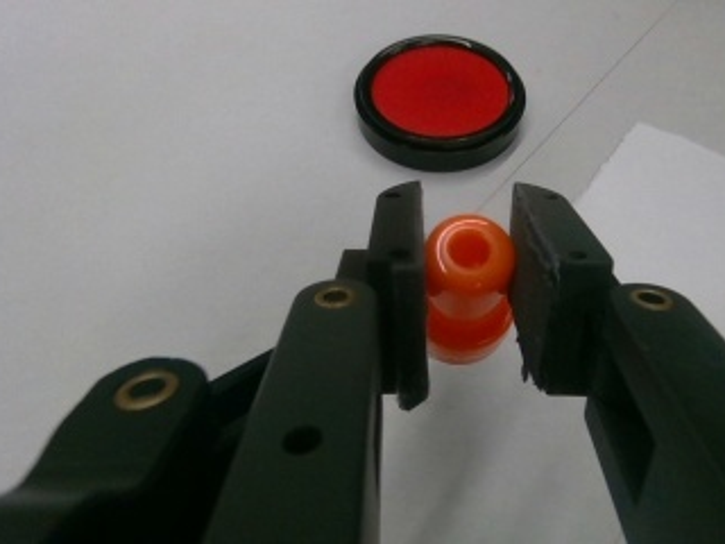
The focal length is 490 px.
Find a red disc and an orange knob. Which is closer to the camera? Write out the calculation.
Red disc: pixel (440, 87), depth: about 19.8 cm
Orange knob: pixel (470, 255), depth: about 10.7 cm
Depths: 10.7 < 19.8
Closer: orange knob
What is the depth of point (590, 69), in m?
0.23
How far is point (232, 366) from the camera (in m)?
0.15
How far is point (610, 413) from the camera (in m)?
0.08
